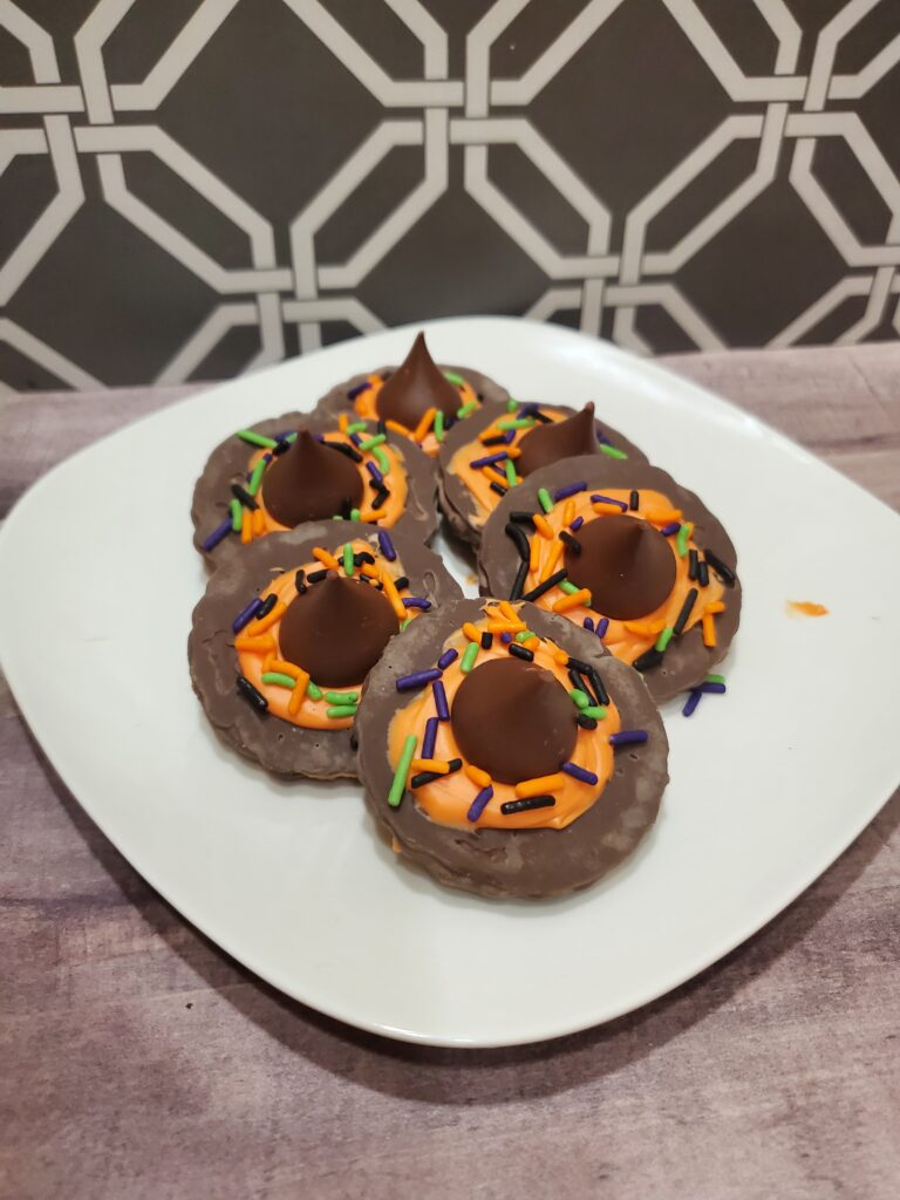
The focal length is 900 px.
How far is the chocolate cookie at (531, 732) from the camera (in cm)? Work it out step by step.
Edges: (355, 752), (668, 752)
True size ≈ 5.4 cm
Size in pixels = 668 − 355 = 313 px
Distance = focal length × true size ÷ size in pixels = 900 × 5.4 ÷ 313 = 15.5 cm
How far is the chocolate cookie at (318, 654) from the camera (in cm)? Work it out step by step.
Edges: (384, 529), (246, 760)
True size ≈ 5.2 cm
Size in pixels = √((384 − 246)² + (760 − 529)²) = 269 px
Distance = focal length × true size ÷ size in pixels = 900 × 5.2 ÷ 269 = 17.4 cm
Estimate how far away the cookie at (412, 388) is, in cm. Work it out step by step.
Edges: (318, 407), (507, 395)
True size ≈ 5.2 cm
Size in pixels = √((507 − 318)² + (407 − 395)²) = 189 px
Distance = focal length × true size ÷ size in pixels = 900 × 5.2 ÷ 189 = 24.8 cm
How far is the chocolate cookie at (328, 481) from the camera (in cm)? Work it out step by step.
Edges: (191, 499), (433, 468)
True size ≈ 5.5 cm
Size in pixels = √((433 − 191)² + (499 − 468)²) = 244 px
Distance = focal length × true size ÷ size in pixels = 900 × 5.5 ÷ 244 = 20.3 cm
